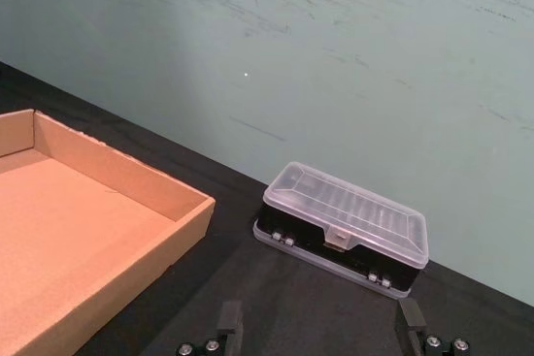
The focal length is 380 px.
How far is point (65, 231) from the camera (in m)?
0.288
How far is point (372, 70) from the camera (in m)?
0.619
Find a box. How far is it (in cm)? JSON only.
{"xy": [83, 223], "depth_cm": 30.1}
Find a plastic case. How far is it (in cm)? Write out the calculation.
Pixel: (350, 231)
Edge pixels: (264, 195), (425, 263)
Size in the image = √((425 − 264)² + (263 − 195)²) = 175 px
Physical size ≈ 14.8 cm
Distance from the camera = focal length × physical size ÷ size in the image = 380 × 14.8 ÷ 175 = 32.1 cm
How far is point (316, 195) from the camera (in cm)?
36.3
